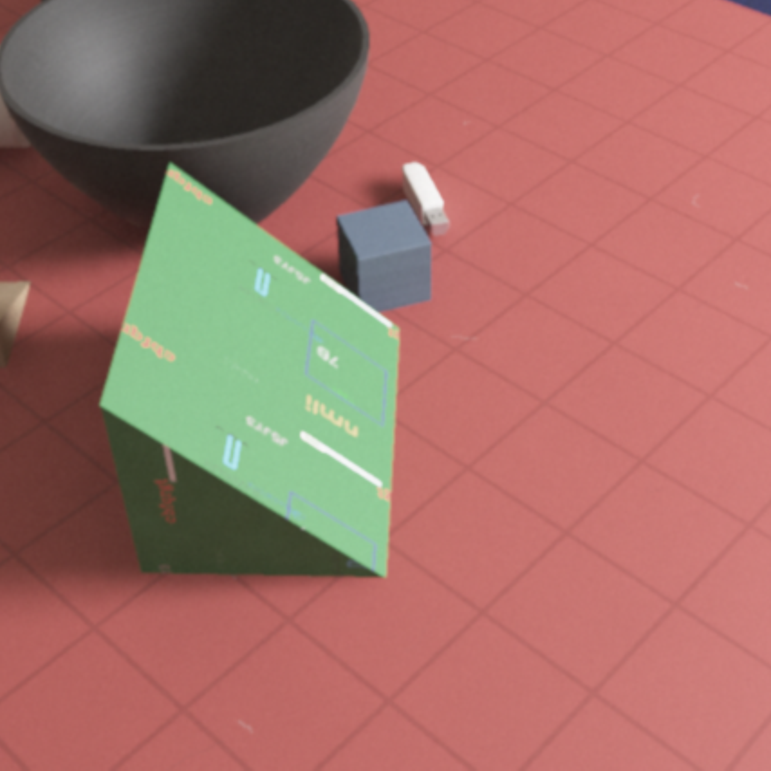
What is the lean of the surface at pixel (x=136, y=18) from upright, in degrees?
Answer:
Approximately 22 deg.
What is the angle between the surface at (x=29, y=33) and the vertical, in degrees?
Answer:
Approximately 10 deg.
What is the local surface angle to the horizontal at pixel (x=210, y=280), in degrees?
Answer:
Approximately 44 deg.
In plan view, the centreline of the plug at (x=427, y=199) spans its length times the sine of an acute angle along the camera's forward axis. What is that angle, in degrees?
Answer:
Approximately 74 deg.
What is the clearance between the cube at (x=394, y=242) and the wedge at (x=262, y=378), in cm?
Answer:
Approximately 0.7 centimetres.
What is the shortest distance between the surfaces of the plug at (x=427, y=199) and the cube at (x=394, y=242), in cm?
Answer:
Approximately 1.7 centimetres.
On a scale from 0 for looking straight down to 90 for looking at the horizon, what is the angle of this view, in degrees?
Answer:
Approximately 46 deg.
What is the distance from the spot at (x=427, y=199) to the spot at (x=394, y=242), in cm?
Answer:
Approximately 6.3 centimetres.
